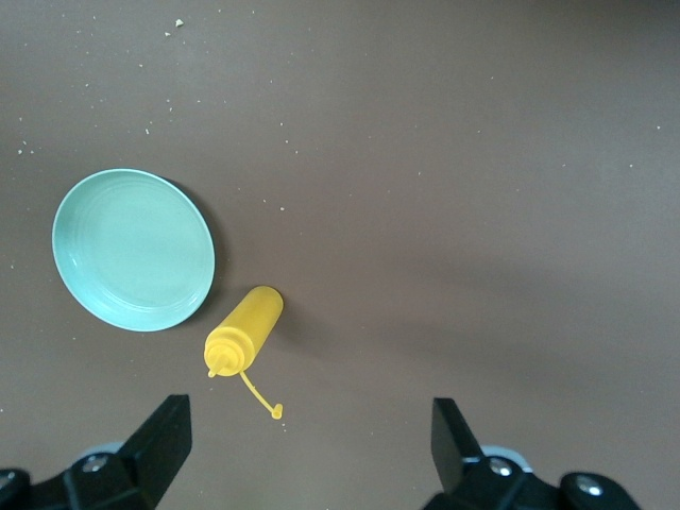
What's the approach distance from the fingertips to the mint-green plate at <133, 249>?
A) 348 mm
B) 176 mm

A

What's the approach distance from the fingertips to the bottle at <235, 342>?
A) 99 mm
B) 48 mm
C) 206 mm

C

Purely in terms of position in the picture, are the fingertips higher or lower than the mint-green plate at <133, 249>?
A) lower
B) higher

A

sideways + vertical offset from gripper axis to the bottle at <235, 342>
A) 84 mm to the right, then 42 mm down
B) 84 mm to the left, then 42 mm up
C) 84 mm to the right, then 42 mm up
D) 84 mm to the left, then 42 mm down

D

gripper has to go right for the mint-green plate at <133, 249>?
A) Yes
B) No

B

